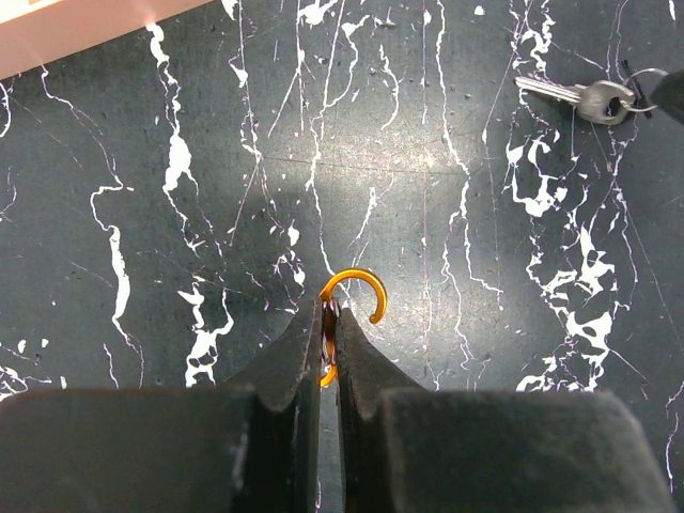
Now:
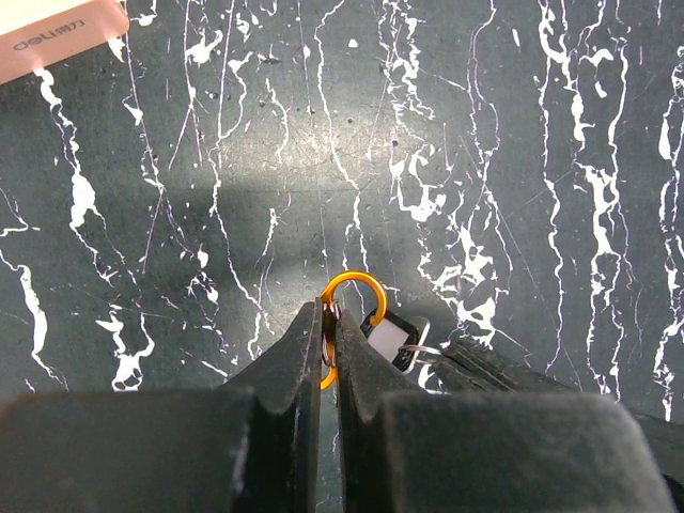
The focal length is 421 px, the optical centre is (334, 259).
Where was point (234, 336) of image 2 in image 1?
hidden
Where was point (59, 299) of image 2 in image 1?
[144, 265]
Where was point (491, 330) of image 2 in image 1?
[604, 350]
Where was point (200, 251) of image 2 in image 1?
[291, 227]
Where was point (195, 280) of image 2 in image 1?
[282, 258]
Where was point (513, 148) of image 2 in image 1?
[653, 140]
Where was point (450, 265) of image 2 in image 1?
[564, 269]
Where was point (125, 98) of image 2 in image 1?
[232, 59]
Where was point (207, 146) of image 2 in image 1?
[311, 115]
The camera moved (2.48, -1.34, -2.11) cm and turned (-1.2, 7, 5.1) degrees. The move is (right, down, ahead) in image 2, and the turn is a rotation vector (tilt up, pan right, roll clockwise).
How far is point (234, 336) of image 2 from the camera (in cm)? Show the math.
Match in image 1: hidden, so can't triangulate
Depth: about 24.7 cm
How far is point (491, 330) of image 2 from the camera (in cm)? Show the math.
Match in image 1: (604, 350)
Lens distortion: small
Without the rotation = (604, 350) rotated by (1.2, -7, -5.1) degrees = (542, 315)
Parallax in x = 542 - 491 = 51 px
Pixels from centre = 542 - 334 = 208 px
Depth = (focal length * move right - pixels from centre * move ahead) / parallax = (421 * 2.48 - 208 * (-2.11)) / 51 = (1044.08 - (-438.88)) / 51 = 1482.96 / 51 = 29.1 cm
